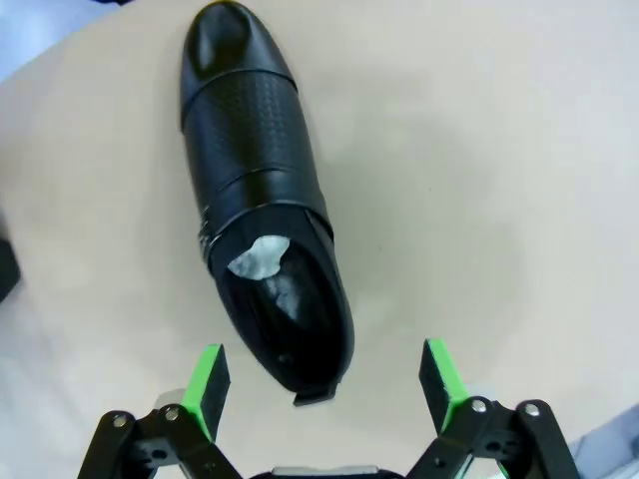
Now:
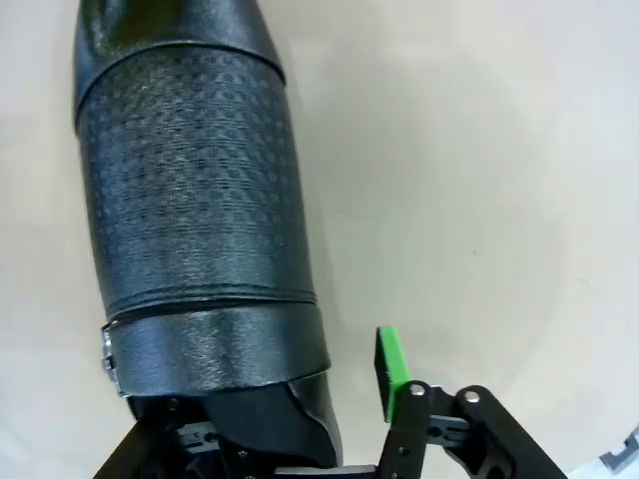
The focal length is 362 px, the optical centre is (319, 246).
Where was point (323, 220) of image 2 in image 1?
[327, 175]
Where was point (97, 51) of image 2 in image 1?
[198, 78]
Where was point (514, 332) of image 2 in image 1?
[480, 254]
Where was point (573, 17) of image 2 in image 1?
[467, 28]
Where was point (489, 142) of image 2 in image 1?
[421, 116]
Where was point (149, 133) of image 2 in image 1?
[233, 111]
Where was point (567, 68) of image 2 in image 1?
[468, 62]
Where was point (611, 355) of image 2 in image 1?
[585, 283]
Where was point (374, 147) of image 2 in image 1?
[351, 128]
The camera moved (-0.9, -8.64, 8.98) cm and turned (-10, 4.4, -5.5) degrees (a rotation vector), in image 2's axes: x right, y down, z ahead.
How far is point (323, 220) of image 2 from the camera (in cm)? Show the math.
Match in image 1: (327, 175)
Lens distortion: small
Without the rotation = (327, 175) rotated by (10, -4.4, 5.5) degrees = (309, 106)
Shift in y = 106 - 220 = -114 px
Pixels from centre = 106 - 246 = -140 px
Depth = (focal length * move down - pixels from centre * move ahead) / shift = (362 * (-8.64) - (-140) * 8.98) / (-114) = (-3127.68 - (-1257.2)) / (-114) = -1870.48 / (-114) = 16.4 cm
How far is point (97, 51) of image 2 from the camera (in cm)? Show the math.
Match in image 1: (198, 78)
Lens distortion: too large to triangulate
Estimated depth: about 8.8 cm
